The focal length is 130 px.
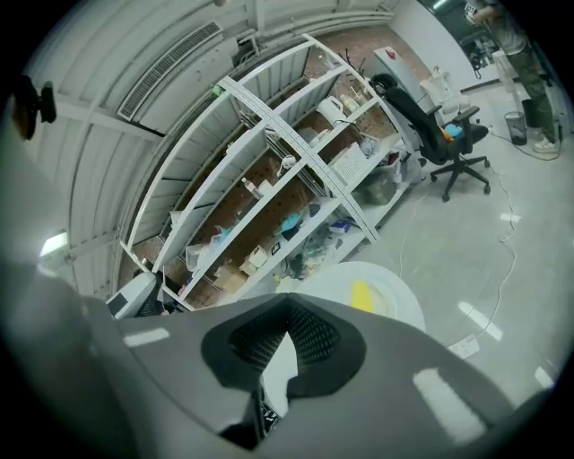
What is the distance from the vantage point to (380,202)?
3.686 ft

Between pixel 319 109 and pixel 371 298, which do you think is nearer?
pixel 371 298

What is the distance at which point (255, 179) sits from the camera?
1.501 metres

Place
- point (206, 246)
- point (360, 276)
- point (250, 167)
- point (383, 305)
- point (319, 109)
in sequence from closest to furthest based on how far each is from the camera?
point (383, 305) < point (360, 276) < point (319, 109) < point (206, 246) < point (250, 167)

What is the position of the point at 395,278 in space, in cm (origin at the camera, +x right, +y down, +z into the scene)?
(25.8, 12.4, 26.9)

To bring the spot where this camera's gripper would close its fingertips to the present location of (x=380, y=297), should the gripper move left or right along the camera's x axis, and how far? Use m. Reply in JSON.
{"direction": "right", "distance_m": 0.221}

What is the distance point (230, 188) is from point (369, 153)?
1.473m

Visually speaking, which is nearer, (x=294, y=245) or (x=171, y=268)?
(x=294, y=245)

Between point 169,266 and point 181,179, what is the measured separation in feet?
4.616

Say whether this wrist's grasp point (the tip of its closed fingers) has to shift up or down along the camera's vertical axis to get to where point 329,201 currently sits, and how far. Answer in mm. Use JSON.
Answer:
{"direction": "up", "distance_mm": 275}

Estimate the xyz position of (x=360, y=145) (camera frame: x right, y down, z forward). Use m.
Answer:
(0.676, -0.778, 1.091)

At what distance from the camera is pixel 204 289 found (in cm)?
178.2

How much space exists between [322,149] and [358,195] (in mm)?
692

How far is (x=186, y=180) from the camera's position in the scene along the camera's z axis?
4.150ft

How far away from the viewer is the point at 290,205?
161.9 centimetres

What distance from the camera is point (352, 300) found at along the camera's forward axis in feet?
0.886

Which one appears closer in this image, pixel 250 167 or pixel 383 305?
pixel 383 305

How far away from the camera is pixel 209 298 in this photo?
6.014 feet

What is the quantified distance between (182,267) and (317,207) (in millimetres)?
2068

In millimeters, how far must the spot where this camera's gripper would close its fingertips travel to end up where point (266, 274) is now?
1647

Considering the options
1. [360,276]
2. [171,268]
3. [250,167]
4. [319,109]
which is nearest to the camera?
[360,276]

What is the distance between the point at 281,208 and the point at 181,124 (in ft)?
5.415

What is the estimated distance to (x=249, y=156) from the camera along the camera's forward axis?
120.6 centimetres

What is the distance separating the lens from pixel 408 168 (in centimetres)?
106.5

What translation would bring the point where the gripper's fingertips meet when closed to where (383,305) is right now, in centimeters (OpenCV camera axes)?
(21.9, 12.2, 13.8)

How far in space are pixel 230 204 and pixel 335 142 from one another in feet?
4.892

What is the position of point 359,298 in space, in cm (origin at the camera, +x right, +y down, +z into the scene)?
(16.0, 16.1, 26.9)
